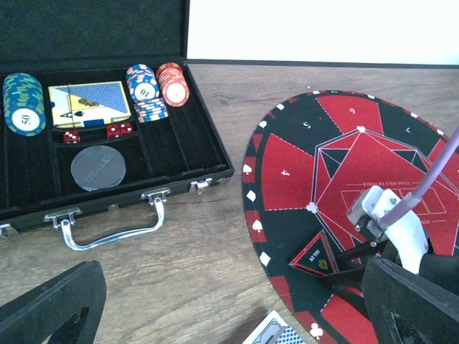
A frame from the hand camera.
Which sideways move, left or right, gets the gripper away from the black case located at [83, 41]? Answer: Right
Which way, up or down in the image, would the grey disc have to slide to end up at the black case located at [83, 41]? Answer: Up
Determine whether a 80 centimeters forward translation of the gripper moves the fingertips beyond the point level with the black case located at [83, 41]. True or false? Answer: True
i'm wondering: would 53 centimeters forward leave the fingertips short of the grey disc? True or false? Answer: False
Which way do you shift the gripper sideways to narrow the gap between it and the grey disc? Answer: Left
